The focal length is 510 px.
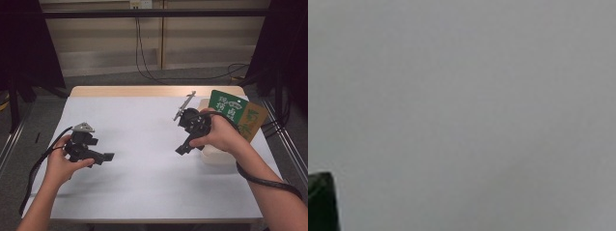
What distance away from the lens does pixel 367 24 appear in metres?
0.201

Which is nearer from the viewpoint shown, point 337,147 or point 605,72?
point 337,147

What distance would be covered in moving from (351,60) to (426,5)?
0.125ft

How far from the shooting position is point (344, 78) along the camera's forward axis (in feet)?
0.615

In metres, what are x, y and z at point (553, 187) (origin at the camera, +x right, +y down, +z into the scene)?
(0.031, 0.024, 0.171)

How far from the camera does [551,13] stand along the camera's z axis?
0.692ft

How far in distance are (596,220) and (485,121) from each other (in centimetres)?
5.2

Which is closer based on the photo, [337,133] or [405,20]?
[337,133]

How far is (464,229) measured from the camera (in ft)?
0.529

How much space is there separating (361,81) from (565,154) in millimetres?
77

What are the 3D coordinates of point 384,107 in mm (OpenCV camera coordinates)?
(-26, -3, 183)

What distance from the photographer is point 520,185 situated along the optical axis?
170 mm

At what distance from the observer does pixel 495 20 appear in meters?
0.207

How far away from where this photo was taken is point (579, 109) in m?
0.188

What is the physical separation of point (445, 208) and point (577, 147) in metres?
0.052

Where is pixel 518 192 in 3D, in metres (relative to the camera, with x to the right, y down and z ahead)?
(0.019, 0.026, 0.169)

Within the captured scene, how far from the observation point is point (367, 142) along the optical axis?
17.5 centimetres

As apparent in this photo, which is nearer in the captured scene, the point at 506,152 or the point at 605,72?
the point at 506,152

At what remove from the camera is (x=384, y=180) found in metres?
0.169

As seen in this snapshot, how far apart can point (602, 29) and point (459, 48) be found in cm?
6.1

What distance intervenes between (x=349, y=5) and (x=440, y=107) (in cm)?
5.6
